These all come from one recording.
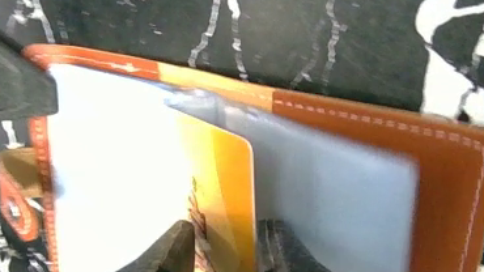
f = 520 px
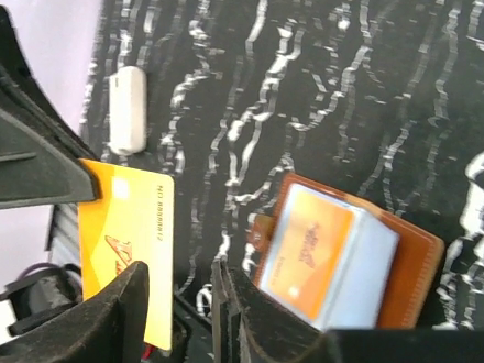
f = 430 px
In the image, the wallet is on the right.
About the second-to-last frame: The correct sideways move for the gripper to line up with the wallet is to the right.
